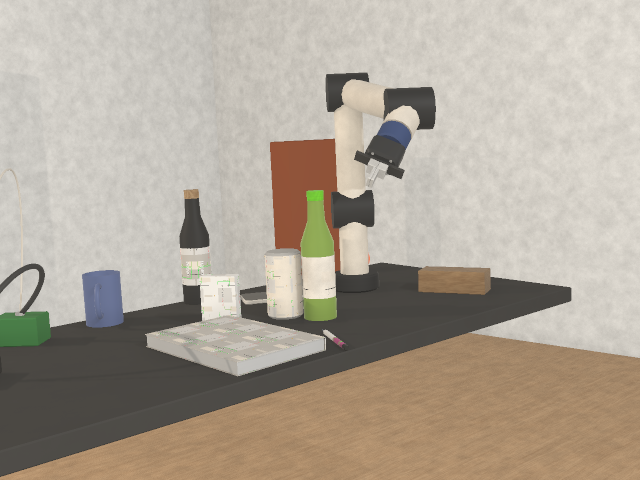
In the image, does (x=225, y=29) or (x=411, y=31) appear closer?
(x=411, y=31)

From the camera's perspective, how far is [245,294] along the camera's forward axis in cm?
163.5

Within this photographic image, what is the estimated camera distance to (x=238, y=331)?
1.273 meters

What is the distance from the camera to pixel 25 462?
0.890 m

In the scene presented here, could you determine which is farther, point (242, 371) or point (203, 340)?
point (203, 340)

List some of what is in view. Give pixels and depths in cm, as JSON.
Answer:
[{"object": "book", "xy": [235, 344], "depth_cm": 119.4}, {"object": "bottle", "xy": [193, 248], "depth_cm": 157.9}]

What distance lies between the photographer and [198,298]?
62.72 inches

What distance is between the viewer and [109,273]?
1.487 m

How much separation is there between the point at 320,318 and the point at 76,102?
337.6cm

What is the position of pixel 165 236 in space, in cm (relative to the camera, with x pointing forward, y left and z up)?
(488.5, 95.8, 2.2)

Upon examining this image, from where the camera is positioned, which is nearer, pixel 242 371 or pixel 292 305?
pixel 242 371

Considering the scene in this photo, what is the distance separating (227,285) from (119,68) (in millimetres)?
3499

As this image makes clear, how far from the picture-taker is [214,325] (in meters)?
1.321

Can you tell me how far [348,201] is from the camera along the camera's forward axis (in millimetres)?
1628

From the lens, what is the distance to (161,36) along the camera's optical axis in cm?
478.2

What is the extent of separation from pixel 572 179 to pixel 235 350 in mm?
2824

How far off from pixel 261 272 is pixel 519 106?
204.2cm

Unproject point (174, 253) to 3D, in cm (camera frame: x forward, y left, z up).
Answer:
(494.6, 91.3, -8.5)
